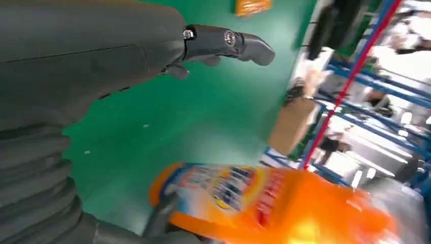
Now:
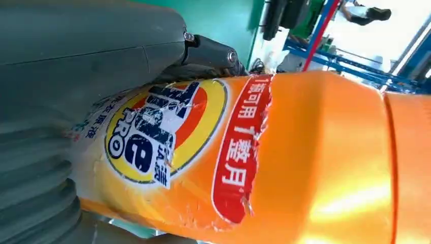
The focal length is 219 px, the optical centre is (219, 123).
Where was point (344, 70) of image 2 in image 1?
[388, 93]
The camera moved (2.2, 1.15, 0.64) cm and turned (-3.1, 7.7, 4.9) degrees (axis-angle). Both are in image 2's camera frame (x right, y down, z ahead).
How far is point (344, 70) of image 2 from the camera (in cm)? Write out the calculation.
Match in image 1: (388, 93)
Lens distortion: small
Without the rotation = (388, 93) rotated by (3.1, -7.7, -4.9) degrees = (343, 72)
Shift in y = 72 − 70 = 2 px, too small to triangulate
Depth by eye ≈ 210.4 cm
